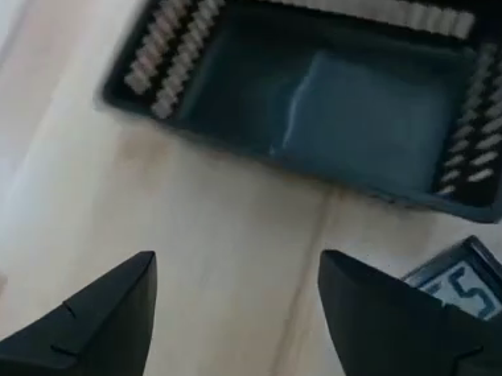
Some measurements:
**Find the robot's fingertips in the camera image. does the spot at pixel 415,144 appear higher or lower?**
Higher.

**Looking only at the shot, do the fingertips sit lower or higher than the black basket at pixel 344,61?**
Lower.

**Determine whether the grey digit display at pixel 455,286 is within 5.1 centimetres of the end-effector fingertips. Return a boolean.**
False

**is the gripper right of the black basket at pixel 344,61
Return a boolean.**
False

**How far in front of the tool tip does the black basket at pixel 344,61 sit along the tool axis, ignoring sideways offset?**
About 12.6 centimetres.

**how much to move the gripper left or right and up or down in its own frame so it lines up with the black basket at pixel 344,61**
Right: 6.0 centimetres; up: 4.4 centimetres.

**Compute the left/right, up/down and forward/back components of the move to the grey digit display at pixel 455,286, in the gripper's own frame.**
Right: 8.9 centimetres; down: 3.7 centimetres; forward: 4.8 centimetres.

